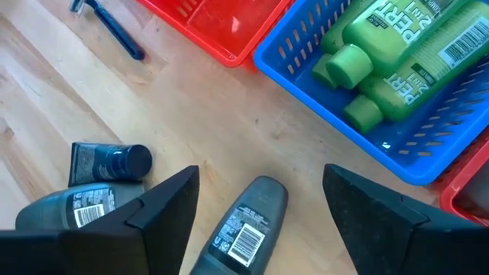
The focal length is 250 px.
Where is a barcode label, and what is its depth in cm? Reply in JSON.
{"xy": [471, 40], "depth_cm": 14.1}
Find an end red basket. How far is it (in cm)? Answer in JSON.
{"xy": [226, 25], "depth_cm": 22.1}
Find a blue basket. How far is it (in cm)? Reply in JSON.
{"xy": [415, 145], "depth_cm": 14.7}
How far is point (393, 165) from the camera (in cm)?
11.9
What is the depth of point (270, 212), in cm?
17.1
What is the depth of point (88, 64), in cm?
26.8
